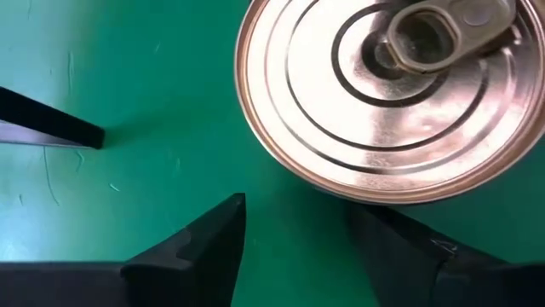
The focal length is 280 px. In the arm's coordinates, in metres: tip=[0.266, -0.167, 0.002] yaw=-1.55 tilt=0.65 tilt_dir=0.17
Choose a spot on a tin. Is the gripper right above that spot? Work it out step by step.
Tin: pixel (428, 126)
Going straight down, the gripper lands at: (300, 205)
Gap right in the image ≈ 0.039 m
Gap up in the image ≈ 0.017 m
Image right, in the arm's axes = (cos(yaw), sin(yaw)) = (cos(-1.55), sin(-1.55)) = (0.021, -1.000)
Image up, in the arm's axes = (-sin(yaw), cos(yaw)) = (1.000, 0.021)
Move = gap right · image right + gap up · image up = 0.039 · (0.021, -1.000) + 0.017 · (1.000, 0.021) = (0.018, -0.039) m
Goal = tip + move = (0.266, -0.167) + (0.018, -0.039) = (0.284, -0.206) m
Distance to move = √(0.018² + (-0.039)²) = 0.043 m
Lined up (within 0.02 m)? 0.043 ≥ 0.02, so no
